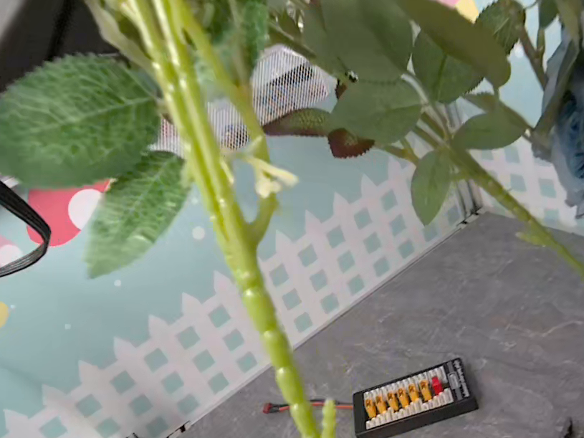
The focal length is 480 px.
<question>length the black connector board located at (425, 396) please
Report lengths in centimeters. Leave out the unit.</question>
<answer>14</answer>
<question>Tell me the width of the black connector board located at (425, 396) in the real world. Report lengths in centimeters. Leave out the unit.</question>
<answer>6</answer>
